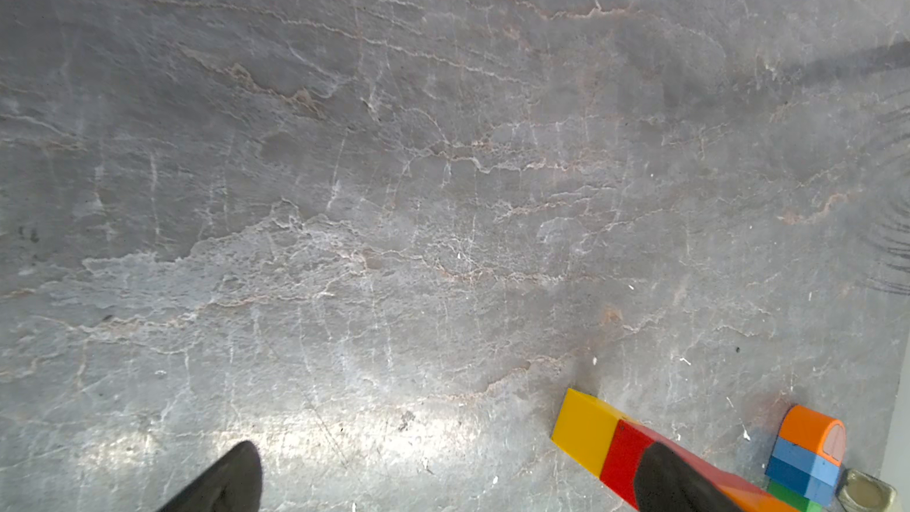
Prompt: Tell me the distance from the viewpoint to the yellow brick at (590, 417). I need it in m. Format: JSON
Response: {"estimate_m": 0.224}

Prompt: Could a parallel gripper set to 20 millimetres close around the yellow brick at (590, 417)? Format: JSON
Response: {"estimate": false}

